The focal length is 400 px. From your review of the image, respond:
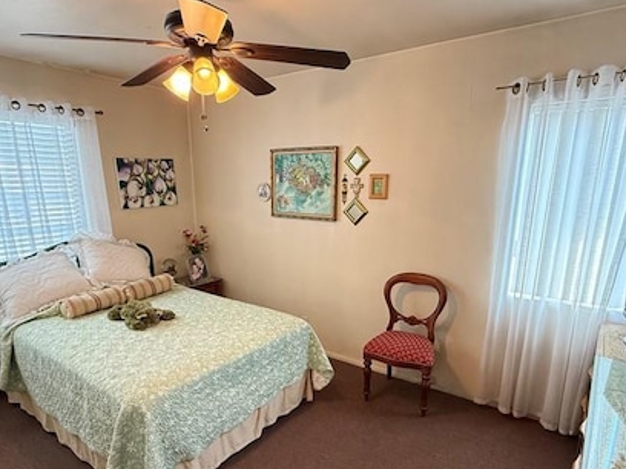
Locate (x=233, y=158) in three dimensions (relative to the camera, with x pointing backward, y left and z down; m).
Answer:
(-3.97, 0.77, -0.71)

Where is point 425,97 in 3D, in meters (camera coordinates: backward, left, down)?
(-2.86, -0.77, -0.91)

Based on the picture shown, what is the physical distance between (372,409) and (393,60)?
249 centimetres

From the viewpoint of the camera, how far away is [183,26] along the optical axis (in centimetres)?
171

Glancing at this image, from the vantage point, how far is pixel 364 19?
93.2 inches

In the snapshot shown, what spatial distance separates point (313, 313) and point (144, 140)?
2289 millimetres

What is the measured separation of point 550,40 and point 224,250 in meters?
3.18

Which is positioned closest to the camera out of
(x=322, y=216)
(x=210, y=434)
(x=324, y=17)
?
(x=210, y=434)

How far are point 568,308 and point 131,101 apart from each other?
3.84 meters

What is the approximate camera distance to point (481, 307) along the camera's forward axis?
109 inches

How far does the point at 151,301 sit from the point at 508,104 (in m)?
2.83

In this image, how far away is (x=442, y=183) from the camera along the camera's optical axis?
9.32ft

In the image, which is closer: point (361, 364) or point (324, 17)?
point (324, 17)

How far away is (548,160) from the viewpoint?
2427mm

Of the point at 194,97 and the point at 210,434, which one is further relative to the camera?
the point at 194,97

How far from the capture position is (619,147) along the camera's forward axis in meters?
2.21

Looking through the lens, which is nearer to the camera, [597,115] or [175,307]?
[597,115]

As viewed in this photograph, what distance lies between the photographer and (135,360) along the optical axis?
204cm

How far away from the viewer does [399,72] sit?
2949mm

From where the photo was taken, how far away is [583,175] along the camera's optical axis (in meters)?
2.31

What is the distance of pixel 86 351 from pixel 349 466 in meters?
1.64

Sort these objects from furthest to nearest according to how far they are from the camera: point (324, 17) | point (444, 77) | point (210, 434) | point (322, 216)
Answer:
1. point (322, 216)
2. point (444, 77)
3. point (324, 17)
4. point (210, 434)

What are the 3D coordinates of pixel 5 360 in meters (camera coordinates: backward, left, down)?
(-2.44, 1.99, 0.83)
